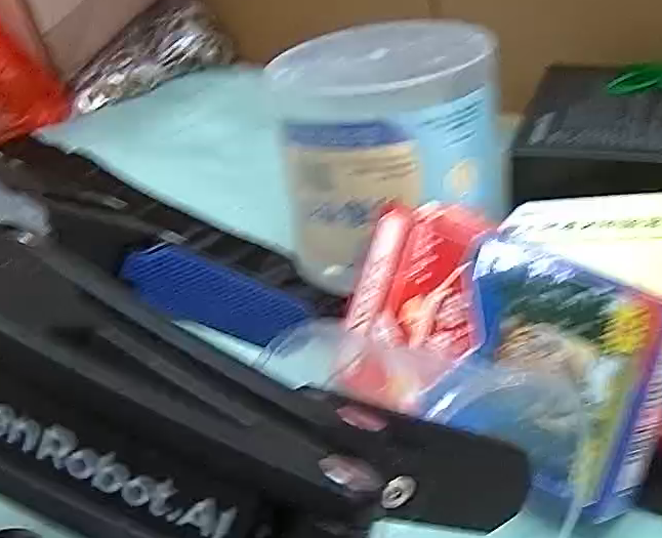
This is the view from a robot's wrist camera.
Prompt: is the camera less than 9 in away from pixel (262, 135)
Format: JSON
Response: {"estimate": false}

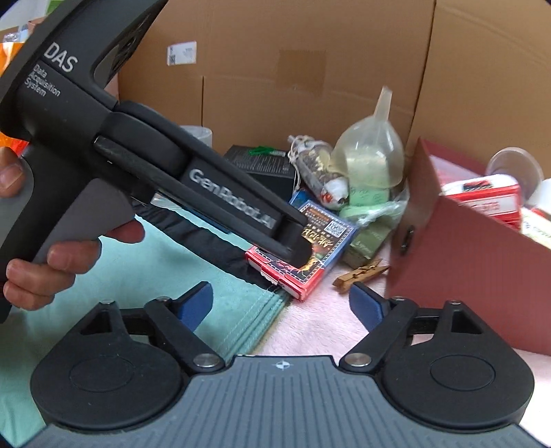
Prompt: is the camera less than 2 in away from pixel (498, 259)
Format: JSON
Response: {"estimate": false}

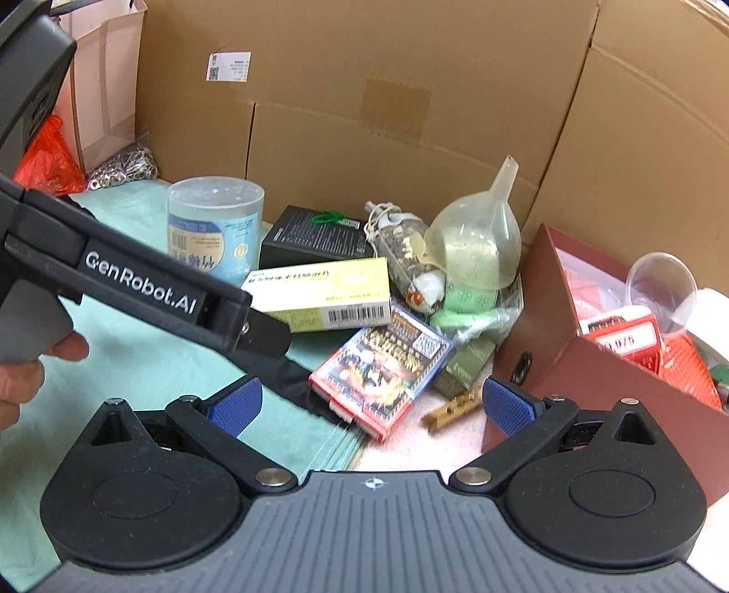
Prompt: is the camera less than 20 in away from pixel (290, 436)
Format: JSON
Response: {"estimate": true}

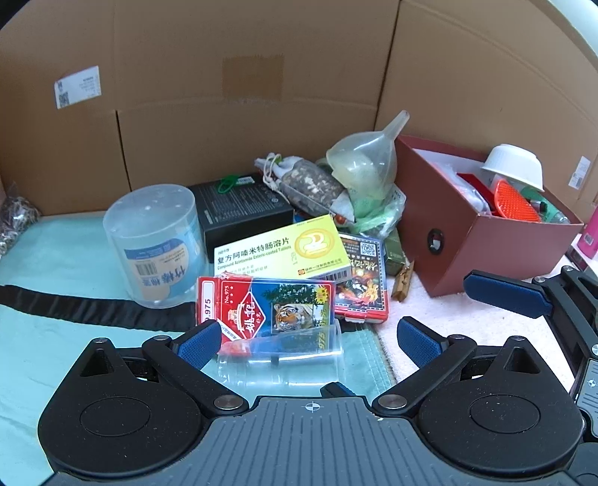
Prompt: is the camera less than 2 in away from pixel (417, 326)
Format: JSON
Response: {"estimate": false}

